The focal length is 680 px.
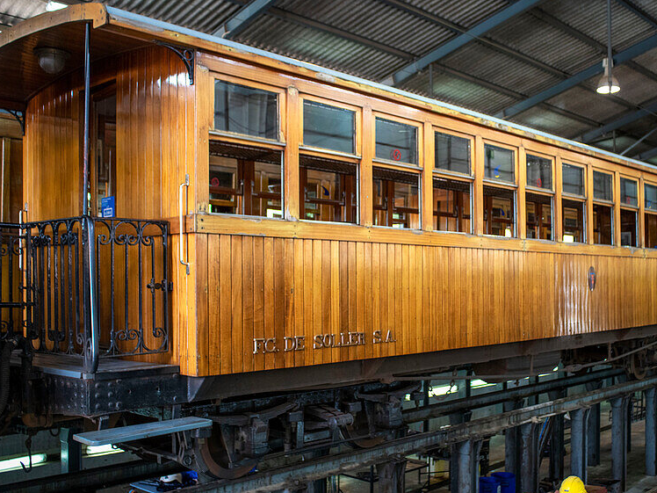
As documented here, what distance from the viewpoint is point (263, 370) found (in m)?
4.78

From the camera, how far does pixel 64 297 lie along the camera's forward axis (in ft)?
16.6

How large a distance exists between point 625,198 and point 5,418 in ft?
24.4

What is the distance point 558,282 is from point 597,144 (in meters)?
18.2

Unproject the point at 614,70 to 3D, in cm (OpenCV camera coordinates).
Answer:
(725, -446, 1684)

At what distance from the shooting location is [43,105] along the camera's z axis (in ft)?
19.4

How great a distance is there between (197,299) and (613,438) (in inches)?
280

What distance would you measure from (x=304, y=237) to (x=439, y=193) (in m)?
3.92

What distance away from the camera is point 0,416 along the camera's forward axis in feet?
15.3

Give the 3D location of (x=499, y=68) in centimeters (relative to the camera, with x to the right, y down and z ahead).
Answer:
(394, -411, 1553)

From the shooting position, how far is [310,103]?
508cm

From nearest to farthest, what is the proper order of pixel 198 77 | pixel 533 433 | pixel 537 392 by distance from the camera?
pixel 198 77, pixel 533 433, pixel 537 392

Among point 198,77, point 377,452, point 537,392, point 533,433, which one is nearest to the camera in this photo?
point 198,77

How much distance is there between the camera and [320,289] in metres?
5.07

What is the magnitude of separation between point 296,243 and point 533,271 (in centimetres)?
327

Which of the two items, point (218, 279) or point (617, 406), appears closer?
point (218, 279)

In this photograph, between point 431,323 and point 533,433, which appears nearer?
point 431,323

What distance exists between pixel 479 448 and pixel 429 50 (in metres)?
9.33

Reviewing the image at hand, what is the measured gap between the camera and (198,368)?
442 centimetres

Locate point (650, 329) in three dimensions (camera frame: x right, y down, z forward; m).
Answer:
(4.61, 1.18, 9.42)

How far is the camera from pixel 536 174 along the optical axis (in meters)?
7.15

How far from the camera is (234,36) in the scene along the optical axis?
11813 millimetres
